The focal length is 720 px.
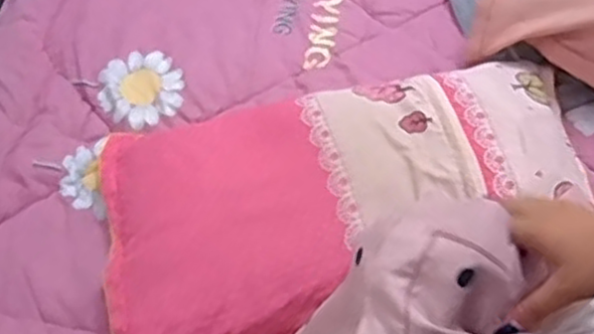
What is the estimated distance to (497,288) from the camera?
1.506 ft

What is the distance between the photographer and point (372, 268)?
0.480 metres

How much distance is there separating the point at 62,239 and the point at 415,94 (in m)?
0.524

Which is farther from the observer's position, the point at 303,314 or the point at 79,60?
the point at 79,60

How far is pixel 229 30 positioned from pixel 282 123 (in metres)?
0.310

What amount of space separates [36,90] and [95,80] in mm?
93

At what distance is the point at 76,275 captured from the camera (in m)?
0.965

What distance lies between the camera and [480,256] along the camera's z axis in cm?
45.8

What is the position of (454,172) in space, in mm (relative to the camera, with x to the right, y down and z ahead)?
(201, 8, 909)

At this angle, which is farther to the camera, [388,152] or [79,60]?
[79,60]

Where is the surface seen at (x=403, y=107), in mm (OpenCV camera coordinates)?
(145, -79, 970)

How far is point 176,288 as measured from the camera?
876 millimetres

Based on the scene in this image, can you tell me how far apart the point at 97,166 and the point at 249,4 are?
388mm

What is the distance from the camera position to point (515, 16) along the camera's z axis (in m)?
1.033

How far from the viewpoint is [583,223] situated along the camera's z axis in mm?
471

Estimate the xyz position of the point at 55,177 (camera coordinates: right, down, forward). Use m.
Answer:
(-0.350, 0.017, 1.058)

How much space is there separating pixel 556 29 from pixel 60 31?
0.797m

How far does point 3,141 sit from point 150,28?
12.01 inches

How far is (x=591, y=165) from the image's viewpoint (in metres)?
1.002

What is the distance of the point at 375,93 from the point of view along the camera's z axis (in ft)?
3.244
